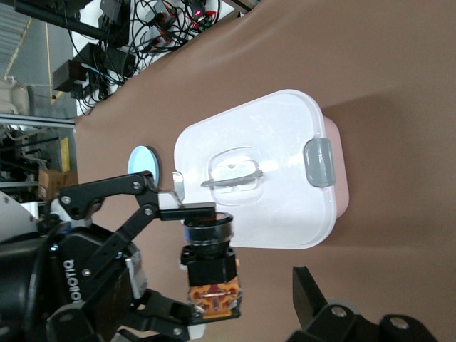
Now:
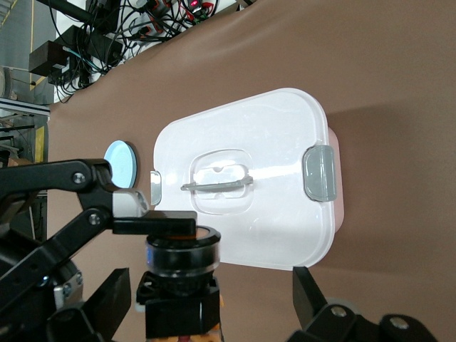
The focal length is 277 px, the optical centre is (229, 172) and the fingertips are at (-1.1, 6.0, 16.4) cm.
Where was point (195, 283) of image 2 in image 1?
[218, 249]
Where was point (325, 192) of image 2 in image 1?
[325, 179]
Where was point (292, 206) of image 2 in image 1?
[298, 193]
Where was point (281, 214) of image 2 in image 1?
[289, 201]
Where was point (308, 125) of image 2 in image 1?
[306, 121]
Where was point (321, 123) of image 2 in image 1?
[317, 119]
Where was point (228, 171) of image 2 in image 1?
[240, 167]
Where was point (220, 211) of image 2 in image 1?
[237, 203]
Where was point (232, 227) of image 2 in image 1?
[248, 215]
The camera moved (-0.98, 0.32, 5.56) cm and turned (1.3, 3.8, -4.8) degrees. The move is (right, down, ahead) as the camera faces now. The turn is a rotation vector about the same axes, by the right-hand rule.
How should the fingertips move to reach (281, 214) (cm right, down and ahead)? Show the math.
Match in image 1: (289, 201)
Lens distortion: small
Corrected for the turn = (289, 201) rotated by (-1.3, -3.8, 4.8) degrees = (267, 211)
Shift in x = 267 - 281 = -14 px
Pixels from centre = 267 - 229 = 38 px
Depth = (focal length * move right - pixels from centre * move ahead) / shift = (277 * (-0.98) - 38 * 5.56) / (-14) = (-271.46 - 211.28) / (-14) = -482.74 / (-14) = 34.5 cm
Right of the camera = (x - centre x) * depth / focal length = (281 - 229) * 34.5 / 277 = 6.5 cm
Down from the camera = (y - centre y) * depth / focal length = (214 - 172) * 34.5 / 277 = 5.2 cm
Offset = (right, down, depth) - fingertips = (6.5, 5.2, 34.5) - (-1.1, 6.0, 16.4) = (7.6, -0.8, 18.1) cm
Is that point where the fingertips would close? no
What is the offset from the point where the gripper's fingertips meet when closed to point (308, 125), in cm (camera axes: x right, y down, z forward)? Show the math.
Match in image 1: (306, 121)
Lens distortion: small
Corrected for the turn = (306, 121) rotated by (-1.3, -3.8, 4.8) degrees = (290, 134)
Shift in x = 290 - 308 = -18 px
Pixels from centre = 290 - 229 = 61 px
Depth = (focal length * move right - pixels from centre * move ahead) / shift = (277 * (-0.98) - 61 * 5.56) / (-18) = (-271.46 - 339.16) / (-18) = -610.62 / (-18) = 33.9 cm
Right of the camera = (x - centre x) * depth / focal length = (308 - 229) * 33.9 / 277 = 9.7 cm
Down from the camera = (y - centre y) * depth / focal length = (125 - 172) * 33.9 / 277 = -5.8 cm
Offset = (right, down, depth) - fingertips = (9.7, -5.8, 33.9) - (-1.1, 6.0, 16.4) = (10.8, -11.8, 17.5) cm
Is that point where the fingertips would close? no
